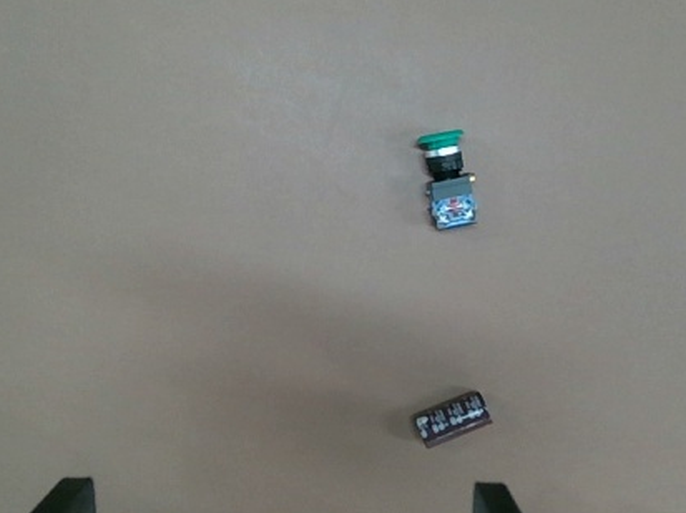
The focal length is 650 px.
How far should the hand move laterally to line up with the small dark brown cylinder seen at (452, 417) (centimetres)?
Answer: For the small dark brown cylinder seen at (452, 417): 11.7 cm right.
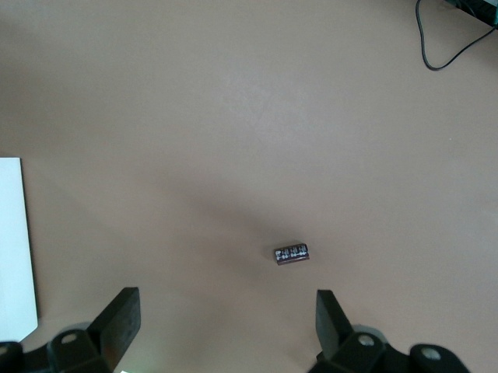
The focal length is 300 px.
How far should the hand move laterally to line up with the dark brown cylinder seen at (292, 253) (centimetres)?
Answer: For the dark brown cylinder seen at (292, 253): 9.2 cm right.
